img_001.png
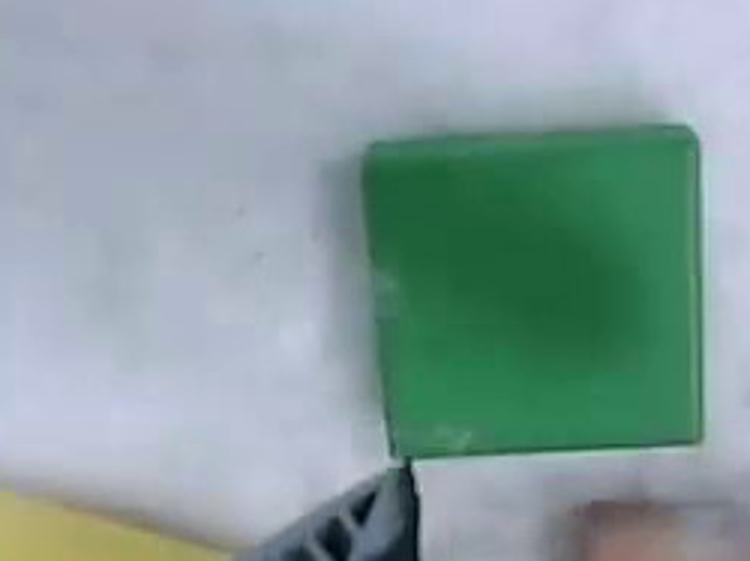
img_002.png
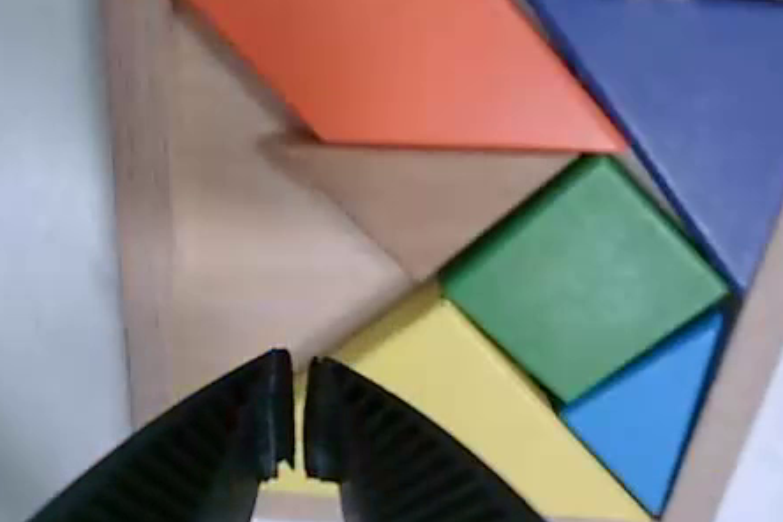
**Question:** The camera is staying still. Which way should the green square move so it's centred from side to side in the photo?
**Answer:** Left.

